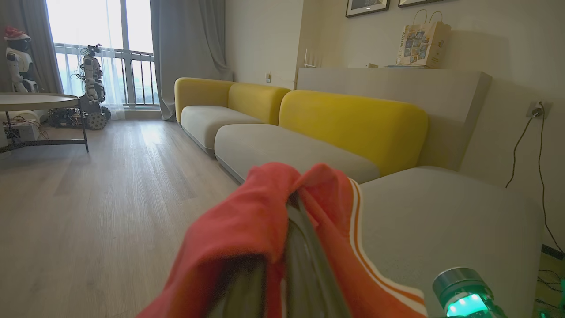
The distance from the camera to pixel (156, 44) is 3.0 m.
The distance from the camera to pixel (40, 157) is 1.6 m.
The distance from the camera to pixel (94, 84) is 2.5 m.
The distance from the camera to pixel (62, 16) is 2.5 m.
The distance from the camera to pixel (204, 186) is 1.4 m.
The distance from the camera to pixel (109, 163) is 1.6 m.
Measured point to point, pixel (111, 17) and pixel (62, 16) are 0.5 m apart.
